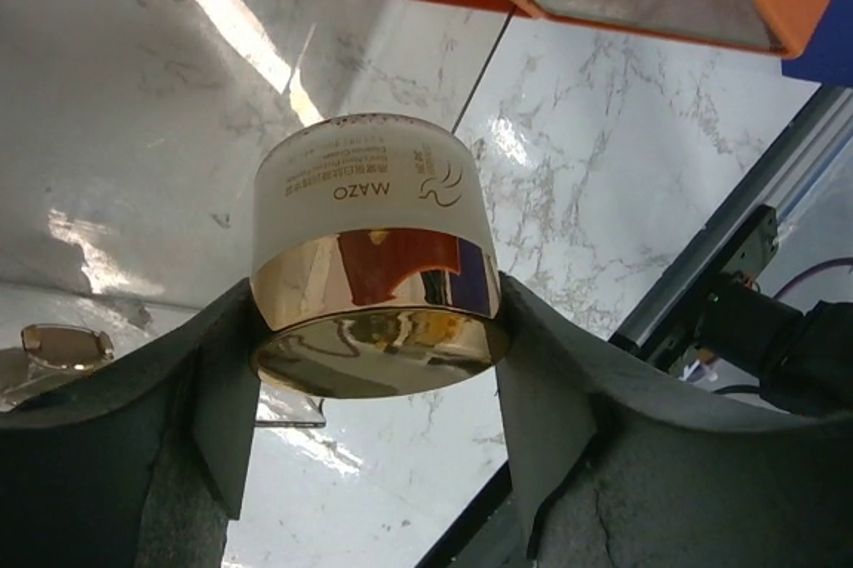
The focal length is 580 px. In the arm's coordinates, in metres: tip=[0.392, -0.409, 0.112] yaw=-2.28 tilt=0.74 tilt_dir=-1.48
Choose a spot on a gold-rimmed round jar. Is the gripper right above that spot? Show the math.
Gold-rimmed round jar: pixel (376, 282)
Spot straight below the gripper: (380, 287)
Offset right in the picture ≈ -0.020 m
Offset up in the picture ≈ 0.022 m
Picture right, in the arm's axes = (cos(yaw), sin(yaw)) = (cos(-2.28), sin(-2.28)) = (-0.651, -0.759)
Picture up, in the arm's axes = (-sin(yaw), cos(yaw)) = (0.759, -0.651)
Move = offset right × picture right + offset up × picture up = -0.020 × (-0.651, -0.759) + 0.022 × (0.759, -0.651) = (0.030, 0.001) m
Goal = tip + move = (0.392, -0.409) + (0.030, 0.001) = (0.422, -0.408) m
Length of the move = √(0.030² + 0.001²) = 0.030 m
Lined up (within 0.02 m)? 0.030 ≥ 0.02, so no
